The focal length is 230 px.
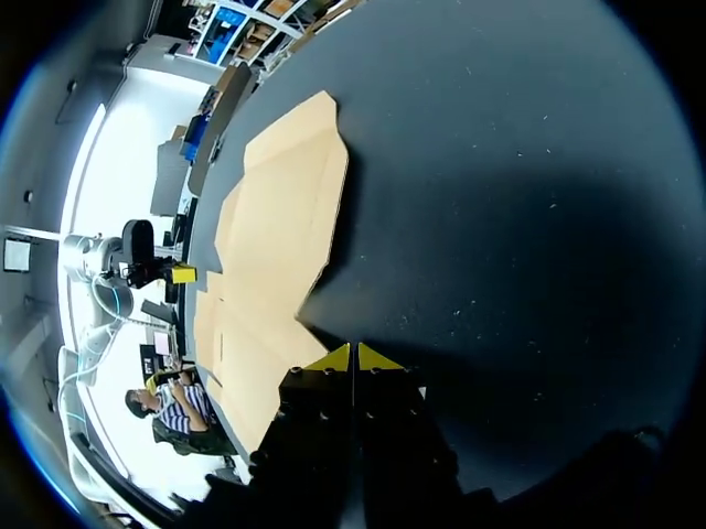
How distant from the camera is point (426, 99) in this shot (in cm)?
9.9

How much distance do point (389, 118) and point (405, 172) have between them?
42mm

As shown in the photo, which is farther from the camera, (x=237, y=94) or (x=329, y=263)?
(x=237, y=94)

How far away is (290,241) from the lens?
166 millimetres

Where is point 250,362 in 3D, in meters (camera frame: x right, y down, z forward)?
(-0.106, 0.098, 0.203)

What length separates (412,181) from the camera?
10.2 cm

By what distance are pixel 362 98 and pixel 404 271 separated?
0.126m

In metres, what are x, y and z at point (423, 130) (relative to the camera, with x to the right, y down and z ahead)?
(0.034, -0.068, 0.100)

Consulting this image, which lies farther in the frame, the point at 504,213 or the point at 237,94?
the point at 237,94

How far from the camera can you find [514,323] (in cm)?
6.6

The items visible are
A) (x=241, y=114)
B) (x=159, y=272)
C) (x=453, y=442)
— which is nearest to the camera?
(x=453, y=442)

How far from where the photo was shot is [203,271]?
403mm

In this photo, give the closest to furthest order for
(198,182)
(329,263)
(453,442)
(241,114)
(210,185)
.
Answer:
1. (453,442)
2. (329,263)
3. (241,114)
4. (210,185)
5. (198,182)

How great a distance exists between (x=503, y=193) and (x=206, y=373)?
0.524 metres

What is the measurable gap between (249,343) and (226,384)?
5.26 inches

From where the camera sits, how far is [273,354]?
0.171m

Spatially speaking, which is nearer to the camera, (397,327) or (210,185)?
(397,327)

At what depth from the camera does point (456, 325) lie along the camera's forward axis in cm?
8.1

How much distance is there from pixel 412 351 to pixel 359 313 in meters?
0.034

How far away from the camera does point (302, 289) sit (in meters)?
0.147

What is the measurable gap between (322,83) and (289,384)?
0.247 metres

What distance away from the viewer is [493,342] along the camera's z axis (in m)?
0.070

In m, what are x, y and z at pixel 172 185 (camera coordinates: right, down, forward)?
(-2.236, -0.967, 2.062)
